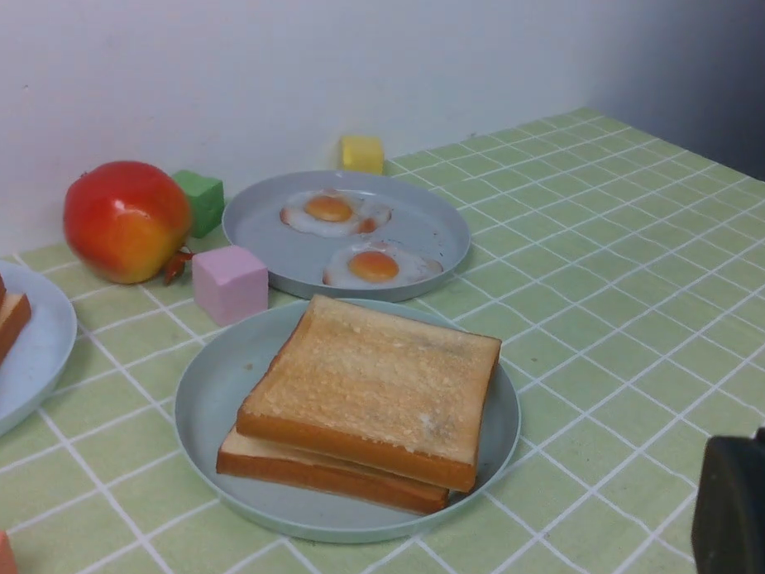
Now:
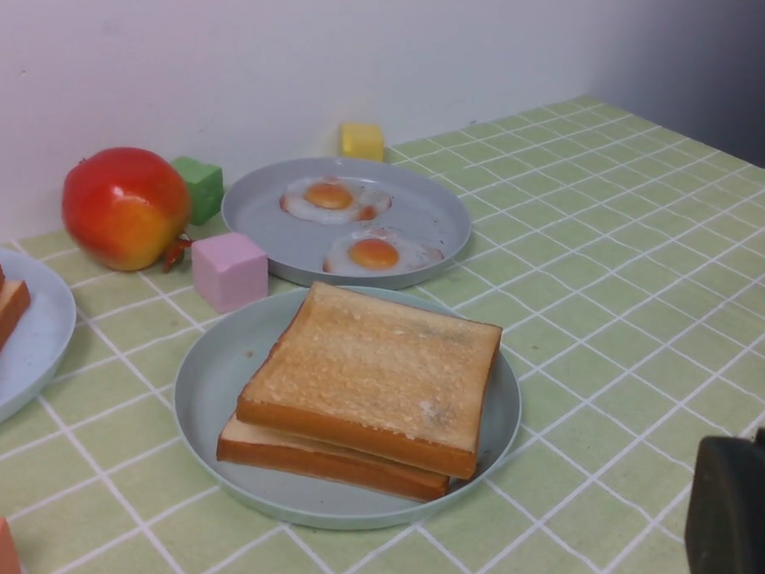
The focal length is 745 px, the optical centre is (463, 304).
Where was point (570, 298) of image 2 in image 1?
[569, 310]
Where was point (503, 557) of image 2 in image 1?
[502, 571]
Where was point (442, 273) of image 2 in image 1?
[441, 285]
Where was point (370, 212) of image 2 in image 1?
[370, 225]
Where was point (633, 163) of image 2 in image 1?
[632, 175]
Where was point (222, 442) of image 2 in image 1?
[221, 455]
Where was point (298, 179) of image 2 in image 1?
[298, 192]
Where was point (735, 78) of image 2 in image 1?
[733, 91]
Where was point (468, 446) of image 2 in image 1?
[467, 458]
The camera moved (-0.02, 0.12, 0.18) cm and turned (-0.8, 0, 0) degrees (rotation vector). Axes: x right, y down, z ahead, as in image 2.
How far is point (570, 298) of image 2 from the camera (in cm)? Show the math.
Match in image 1: (569, 310)
Lens distortion: small
Corrected for the turn = (569, 310) rotated by (0.8, 0, 0) degrees = (569, 300)
Disparity in y = 300 − 298 = 2 px, too small to triangulate
Estimated depth ≈ 55.3 cm
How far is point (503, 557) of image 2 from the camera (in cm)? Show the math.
Match in image 1: (502, 571)
Lens distortion: small
Corrected for the turn = (502, 571) rotated by (0.8, 0, 0) degrees = (502, 559)
Disparity in y = 559 − 557 = 2 px, too small to triangulate
Estimated depth ≈ 35.2 cm
